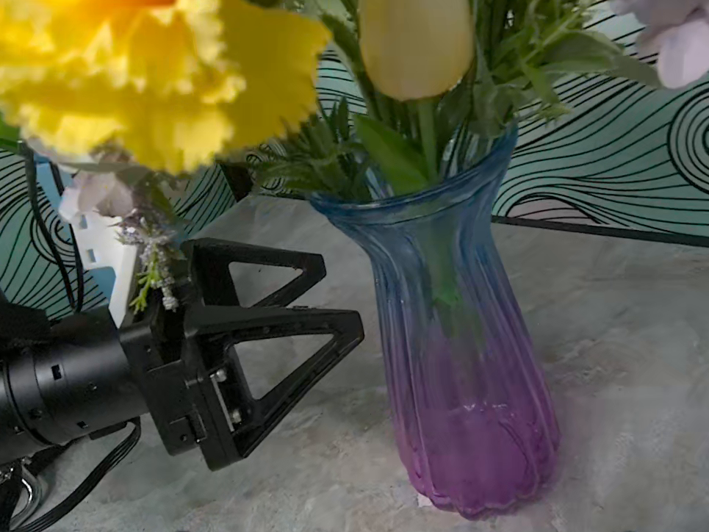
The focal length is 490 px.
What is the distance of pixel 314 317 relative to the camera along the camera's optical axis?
233 mm

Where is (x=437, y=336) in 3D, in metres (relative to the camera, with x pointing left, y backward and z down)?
(-0.044, -0.249, 0.034)

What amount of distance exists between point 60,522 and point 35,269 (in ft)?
1.217

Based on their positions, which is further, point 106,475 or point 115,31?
point 106,475

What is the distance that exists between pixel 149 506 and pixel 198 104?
40.7 centimetres

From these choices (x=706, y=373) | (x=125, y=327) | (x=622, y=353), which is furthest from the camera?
(x=622, y=353)

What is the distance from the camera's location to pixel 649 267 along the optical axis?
44.1 centimetres

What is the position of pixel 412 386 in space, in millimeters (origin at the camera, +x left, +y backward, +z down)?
(-34, -273, 63)

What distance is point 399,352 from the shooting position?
269 millimetres

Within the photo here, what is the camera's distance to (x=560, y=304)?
441 mm

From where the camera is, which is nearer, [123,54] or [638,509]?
[123,54]

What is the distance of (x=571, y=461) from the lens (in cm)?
32.2

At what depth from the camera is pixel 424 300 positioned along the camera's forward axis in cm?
24.1

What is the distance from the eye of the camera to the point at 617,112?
1.551 ft

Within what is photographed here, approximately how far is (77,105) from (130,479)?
0.428 meters

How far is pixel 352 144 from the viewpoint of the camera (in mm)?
198

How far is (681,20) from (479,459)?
22.2 cm

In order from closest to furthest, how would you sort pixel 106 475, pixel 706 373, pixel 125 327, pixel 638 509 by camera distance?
pixel 125 327, pixel 638 509, pixel 706 373, pixel 106 475

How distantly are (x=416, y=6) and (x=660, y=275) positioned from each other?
402 mm

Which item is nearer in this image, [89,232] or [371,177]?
[371,177]

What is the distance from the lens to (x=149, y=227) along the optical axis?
0.227 m

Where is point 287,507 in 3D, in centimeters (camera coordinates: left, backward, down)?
(4.7, -36.3, 16.6)

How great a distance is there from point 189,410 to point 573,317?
0.332m
